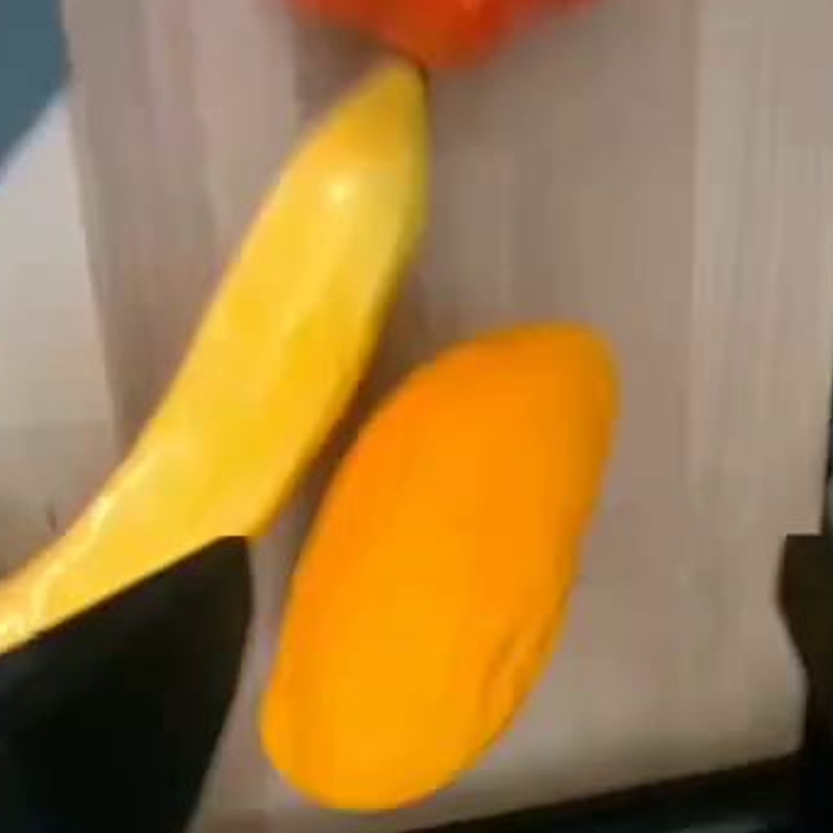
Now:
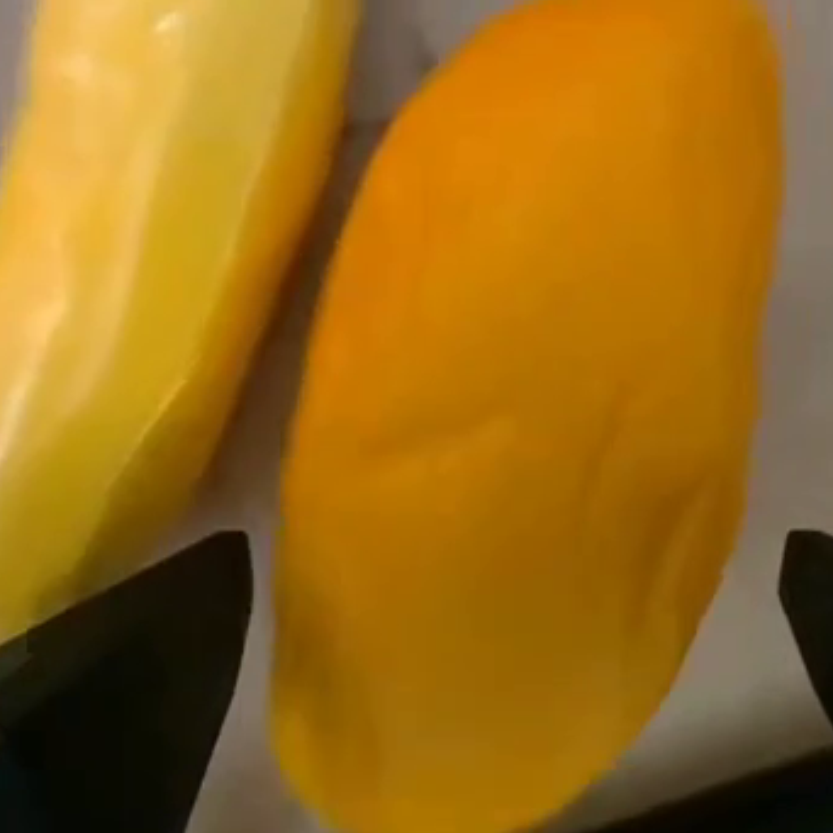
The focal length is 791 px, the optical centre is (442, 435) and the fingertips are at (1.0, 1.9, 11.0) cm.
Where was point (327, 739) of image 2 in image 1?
[299, 729]
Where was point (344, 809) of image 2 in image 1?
[305, 774]
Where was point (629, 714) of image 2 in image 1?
[471, 749]
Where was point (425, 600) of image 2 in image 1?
[368, 661]
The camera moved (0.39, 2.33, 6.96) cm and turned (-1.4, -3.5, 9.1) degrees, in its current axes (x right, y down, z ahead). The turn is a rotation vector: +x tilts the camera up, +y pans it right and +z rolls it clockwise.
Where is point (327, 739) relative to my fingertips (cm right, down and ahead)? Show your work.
Match in image 1: (299, 729)
Lens distortion: small
Without the rotation = (299, 729) rotated by (1.4, 3.5, -9.1) degrees = (395, 720)
Disparity in x = 395 - 327 = 68 px
Pixels from centre = 395 - 442 = -47 px
Depth = (focal length · move right - pixels from centre · move ahead) / disparity = (791 · 0.39 - (-47) · 6.96) / 68 = (308.49 - (-327.12)) / 68 = 635.61 / 68 = 9.3 cm
Right of the camera = (x - centre x) · depth / focal length = (327 - 442) · 9.3 / 791 = -1.4 cm
Down from the camera = (y - centre y) · depth / focal length = (739 - 435) · 9.3 / 791 = 3.6 cm
Offset = (right, down, depth) - fingertips = (-1.4, 3.6, 9.3) - (1.0, 1.9, 11.0) = (-2.4, 1.7, -1.7) cm
If I closed now, would that point be between the fingertips? maybe
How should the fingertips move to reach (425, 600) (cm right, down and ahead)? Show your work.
Match in image 1: (368, 661)
Lens distortion: small
Without the rotation = (368, 661) rotated by (1.4, 3.5, -9.1) degrees = (451, 645)
Disparity in y = 645 - 600 = 45 px
Pixels from centre = 645 - 435 = 210 px
Depth = (focal length · move down - pixels from centre · move ahead) / disparity = (791 · 2.33 - 210 · 6.96) / 45 = (1843.03 - 1461.6) / 45 = 381.43 / 45 = 8.5 cm
Right of the camera = (x - centre x) · depth / focal length = (425 - 442) · 8.5 / 791 = -0.2 cm
Down from the camera = (y - centre y) · depth / focal length = (600 - 435) · 8.5 / 791 = 1.8 cm
Offset = (right, down, depth) - fingertips = (-0.2, 1.8, 8.5) - (1.0, 1.9, 11.0) = (-1.2, -0.1, -2.5) cm
If I closed now, would that point be between the fingertips? maybe
